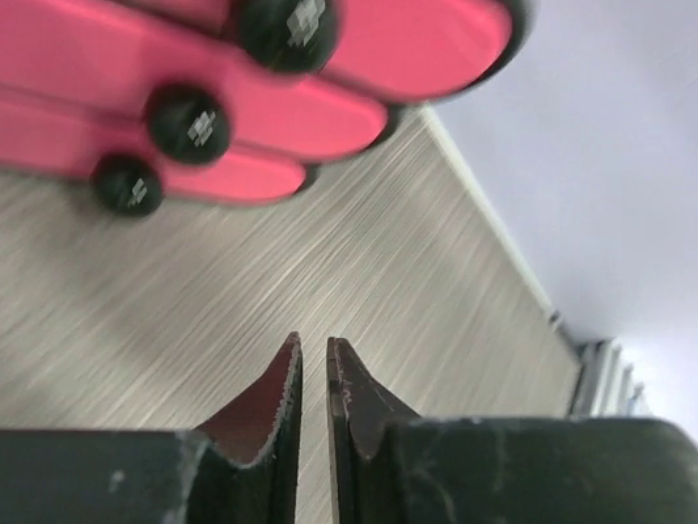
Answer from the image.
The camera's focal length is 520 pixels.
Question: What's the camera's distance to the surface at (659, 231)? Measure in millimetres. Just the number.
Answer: 497

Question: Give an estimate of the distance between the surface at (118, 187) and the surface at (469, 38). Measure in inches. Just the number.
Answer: 5.7

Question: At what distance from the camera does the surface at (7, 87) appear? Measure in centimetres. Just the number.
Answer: 16.2

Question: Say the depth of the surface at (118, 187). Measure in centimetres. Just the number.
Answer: 20.9

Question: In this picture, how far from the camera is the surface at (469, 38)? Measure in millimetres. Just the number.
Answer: 173

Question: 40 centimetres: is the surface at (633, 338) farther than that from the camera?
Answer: Yes.

